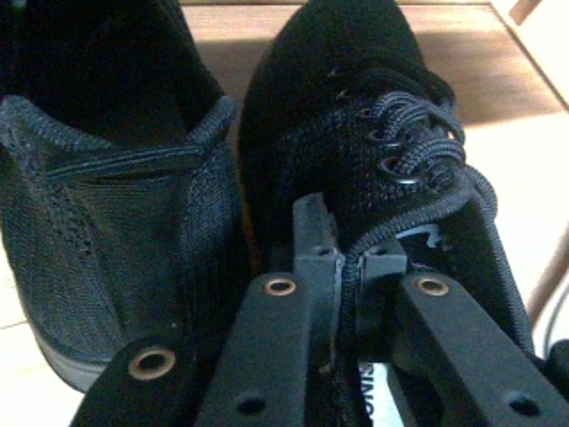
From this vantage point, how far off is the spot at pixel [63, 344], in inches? Estimated at 4.3 inches.
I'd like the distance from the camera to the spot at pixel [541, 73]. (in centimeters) It's roughly 31.9 centimeters from the lens.
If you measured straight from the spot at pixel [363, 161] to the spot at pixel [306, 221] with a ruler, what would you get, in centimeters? It comes to 2.1 centimeters.
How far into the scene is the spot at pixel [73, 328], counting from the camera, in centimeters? 10.6 centimeters from the camera.
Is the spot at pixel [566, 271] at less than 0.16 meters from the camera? No.
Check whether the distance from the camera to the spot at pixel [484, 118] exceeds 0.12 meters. Yes.
